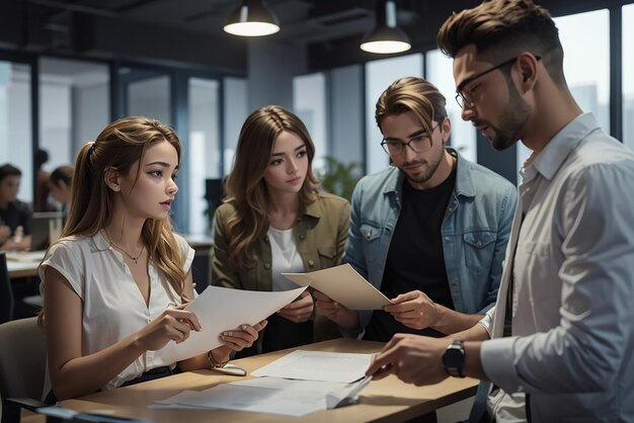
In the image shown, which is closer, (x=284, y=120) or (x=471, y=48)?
(x=471, y=48)

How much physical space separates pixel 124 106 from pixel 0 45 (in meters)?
1.65

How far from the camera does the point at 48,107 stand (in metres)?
9.73

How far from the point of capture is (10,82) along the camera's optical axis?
7.97 metres

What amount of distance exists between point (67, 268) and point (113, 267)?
15 centimetres

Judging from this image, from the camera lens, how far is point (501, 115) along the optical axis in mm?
1462

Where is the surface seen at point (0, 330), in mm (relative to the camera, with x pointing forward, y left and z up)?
(1969, 919, -346)

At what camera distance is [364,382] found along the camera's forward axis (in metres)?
1.71

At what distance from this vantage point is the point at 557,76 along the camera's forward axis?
4.82 feet

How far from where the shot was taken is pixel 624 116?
6.07 metres

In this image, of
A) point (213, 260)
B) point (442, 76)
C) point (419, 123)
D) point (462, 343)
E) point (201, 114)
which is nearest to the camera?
point (462, 343)

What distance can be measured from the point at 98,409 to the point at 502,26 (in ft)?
4.20

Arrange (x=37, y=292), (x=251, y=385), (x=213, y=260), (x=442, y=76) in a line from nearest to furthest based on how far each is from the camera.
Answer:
(x=251, y=385) < (x=213, y=260) < (x=37, y=292) < (x=442, y=76)

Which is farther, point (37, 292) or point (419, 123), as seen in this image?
point (37, 292)

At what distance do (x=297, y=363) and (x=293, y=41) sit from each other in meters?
7.56

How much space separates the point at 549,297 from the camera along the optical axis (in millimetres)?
1425

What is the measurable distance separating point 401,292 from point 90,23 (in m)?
6.80

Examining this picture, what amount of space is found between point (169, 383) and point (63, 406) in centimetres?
29

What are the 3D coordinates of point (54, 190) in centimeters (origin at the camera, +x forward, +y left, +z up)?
(588, 228, 18)

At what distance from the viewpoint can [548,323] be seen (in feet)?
4.70

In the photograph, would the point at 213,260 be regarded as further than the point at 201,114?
No

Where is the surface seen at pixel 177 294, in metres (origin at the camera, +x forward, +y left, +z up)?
(2.16, 0.44, -0.27)

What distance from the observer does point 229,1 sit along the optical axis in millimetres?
7547
